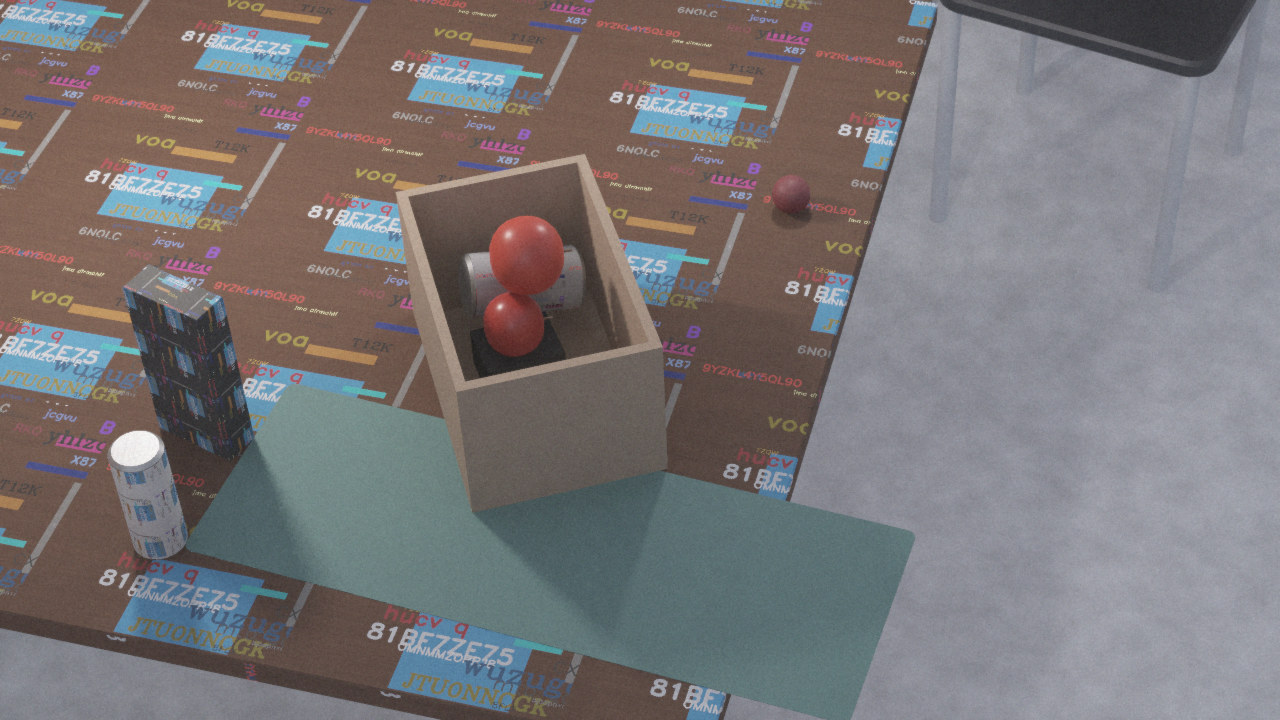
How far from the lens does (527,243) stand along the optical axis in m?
2.257

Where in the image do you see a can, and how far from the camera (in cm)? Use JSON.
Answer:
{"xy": [148, 494], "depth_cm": 214.8}

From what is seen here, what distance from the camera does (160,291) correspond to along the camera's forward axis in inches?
86.57

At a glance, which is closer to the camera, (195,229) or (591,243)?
(591,243)

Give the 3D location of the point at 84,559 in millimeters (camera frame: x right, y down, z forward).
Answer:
(-541, 194, 2222)

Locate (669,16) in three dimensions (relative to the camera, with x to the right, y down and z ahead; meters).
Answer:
(0.036, -0.424, 2.817)

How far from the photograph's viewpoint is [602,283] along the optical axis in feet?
7.760

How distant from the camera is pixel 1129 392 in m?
3.499

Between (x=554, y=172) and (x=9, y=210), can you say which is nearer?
(x=554, y=172)

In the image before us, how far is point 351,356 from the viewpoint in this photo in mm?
2410

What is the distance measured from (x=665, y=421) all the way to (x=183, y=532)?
0.481 m

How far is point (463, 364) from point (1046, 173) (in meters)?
1.752

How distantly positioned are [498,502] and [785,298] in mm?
414

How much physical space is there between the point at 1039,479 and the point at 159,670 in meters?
1.303

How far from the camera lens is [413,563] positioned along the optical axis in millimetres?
2202

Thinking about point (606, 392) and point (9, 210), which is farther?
point (9, 210)

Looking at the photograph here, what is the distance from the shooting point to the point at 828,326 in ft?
7.926

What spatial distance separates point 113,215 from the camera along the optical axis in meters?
2.587
